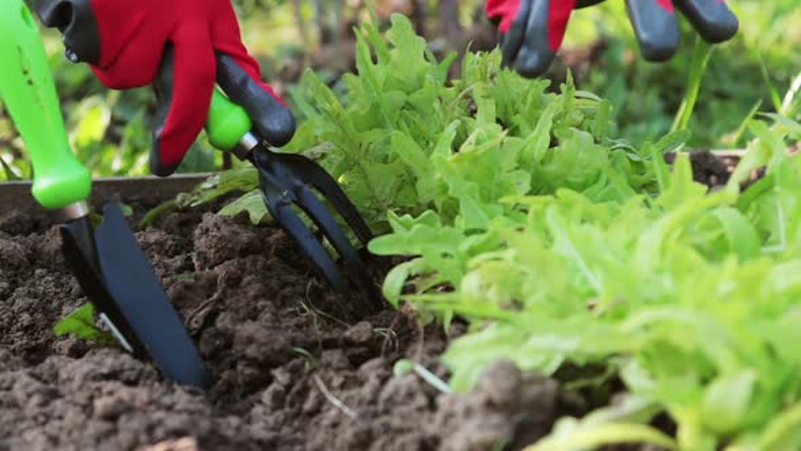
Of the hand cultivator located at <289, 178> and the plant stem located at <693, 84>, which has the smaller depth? hand cultivator
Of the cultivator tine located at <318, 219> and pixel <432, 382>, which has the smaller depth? pixel <432, 382>
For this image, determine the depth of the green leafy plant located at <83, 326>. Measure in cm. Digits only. 104.2
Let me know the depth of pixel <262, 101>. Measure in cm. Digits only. 105.0
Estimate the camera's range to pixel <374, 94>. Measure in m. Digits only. 1.142
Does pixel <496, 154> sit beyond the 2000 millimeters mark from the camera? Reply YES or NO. NO
